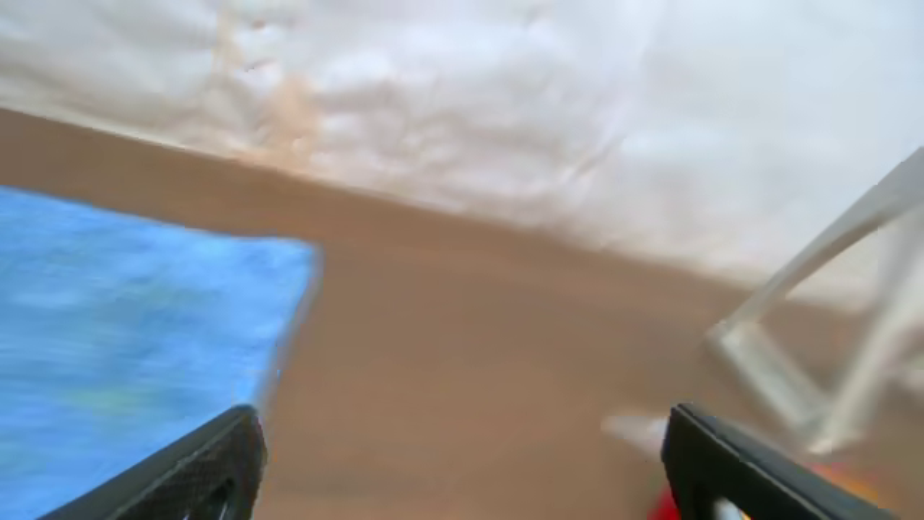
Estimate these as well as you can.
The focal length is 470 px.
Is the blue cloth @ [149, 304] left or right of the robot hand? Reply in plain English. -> The side of the gripper that the blue cloth @ [149, 304] is on is the left.
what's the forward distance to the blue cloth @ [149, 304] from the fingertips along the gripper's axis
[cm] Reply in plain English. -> The along-axis distance from the fingertips to the blue cloth @ [149, 304] works out to 19.7 cm.
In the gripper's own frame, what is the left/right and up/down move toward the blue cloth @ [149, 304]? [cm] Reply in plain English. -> In the tool frame, pointing the fingers straight at the blue cloth @ [149, 304] calls for a shift of 22.8 cm to the left and 10.0 cm down.
